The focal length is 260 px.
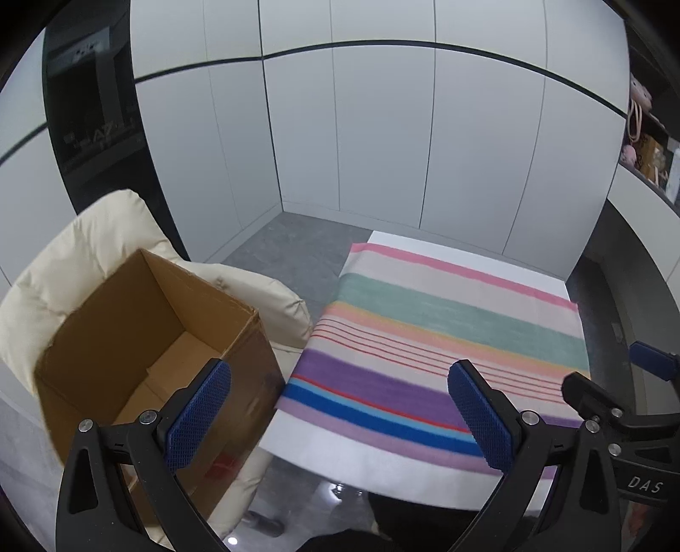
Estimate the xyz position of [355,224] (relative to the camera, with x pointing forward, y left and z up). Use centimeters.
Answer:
(147.6, -10.3, 36.3)

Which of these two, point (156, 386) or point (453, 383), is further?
point (156, 386)

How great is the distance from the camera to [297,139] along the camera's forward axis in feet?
4.11

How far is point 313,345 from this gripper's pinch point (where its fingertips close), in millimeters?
292

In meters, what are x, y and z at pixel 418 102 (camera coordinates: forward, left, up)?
(0.864, -0.340, 0.783)

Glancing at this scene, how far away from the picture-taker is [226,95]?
90.3 cm

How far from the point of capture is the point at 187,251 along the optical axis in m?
1.08

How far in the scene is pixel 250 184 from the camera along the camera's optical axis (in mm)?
1310

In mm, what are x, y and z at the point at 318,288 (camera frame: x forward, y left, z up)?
(1153, 85, -6)

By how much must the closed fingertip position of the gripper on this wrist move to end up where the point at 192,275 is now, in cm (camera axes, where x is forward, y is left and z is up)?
(15.7, 18.0, 4.9)

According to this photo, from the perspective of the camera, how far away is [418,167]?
1.08 m

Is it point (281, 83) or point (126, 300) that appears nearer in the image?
point (126, 300)

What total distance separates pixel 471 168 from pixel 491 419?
1.18 meters

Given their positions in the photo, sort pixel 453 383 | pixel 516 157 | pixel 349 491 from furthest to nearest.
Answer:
pixel 516 157, pixel 349 491, pixel 453 383

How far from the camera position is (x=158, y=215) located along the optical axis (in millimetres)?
868

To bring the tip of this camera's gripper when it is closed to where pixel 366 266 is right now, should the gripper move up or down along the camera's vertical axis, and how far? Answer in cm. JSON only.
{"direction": "up", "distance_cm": 7.8}

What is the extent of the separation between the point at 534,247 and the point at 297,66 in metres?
1.48

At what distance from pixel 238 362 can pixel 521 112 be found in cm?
121.6

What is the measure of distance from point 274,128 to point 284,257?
75.5 centimetres

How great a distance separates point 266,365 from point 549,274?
142.9 cm

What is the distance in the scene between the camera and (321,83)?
0.97 metres

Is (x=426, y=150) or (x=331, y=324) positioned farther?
(x=426, y=150)

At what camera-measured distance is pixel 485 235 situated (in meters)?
1.13

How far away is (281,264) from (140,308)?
934 mm

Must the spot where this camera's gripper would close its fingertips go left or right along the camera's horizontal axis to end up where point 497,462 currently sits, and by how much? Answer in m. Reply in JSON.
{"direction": "right", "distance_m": 0.052}

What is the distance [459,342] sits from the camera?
1.318 feet

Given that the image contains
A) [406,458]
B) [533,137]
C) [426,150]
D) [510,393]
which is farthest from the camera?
[426,150]
